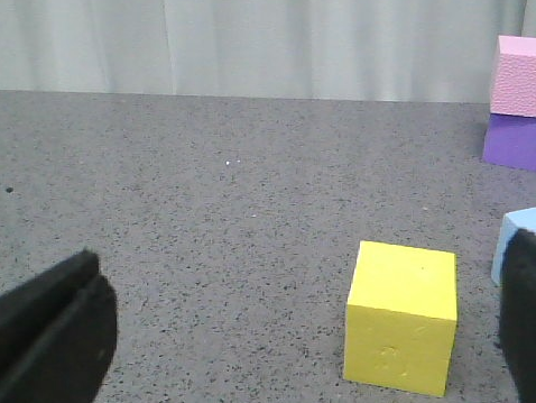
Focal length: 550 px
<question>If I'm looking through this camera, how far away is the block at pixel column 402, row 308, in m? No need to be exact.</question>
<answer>0.30 metres</answer>
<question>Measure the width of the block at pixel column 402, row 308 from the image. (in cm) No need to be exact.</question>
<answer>6 centimetres</answer>
